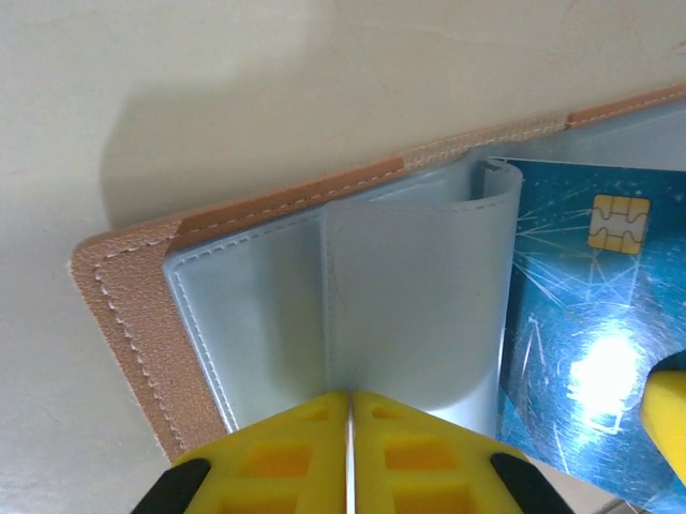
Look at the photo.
[request] Work out whether the point at 193,458 or the point at 588,335 is the more distant one.
[reply] The point at 588,335.
[request] Work out whether the point at 268,393 or the point at 172,165 is the more distant one.
[reply] The point at 268,393.
[request] How far from the camera would you say the card holder at 113,311 is (centimetres)?
[reply] 7.3 cm.
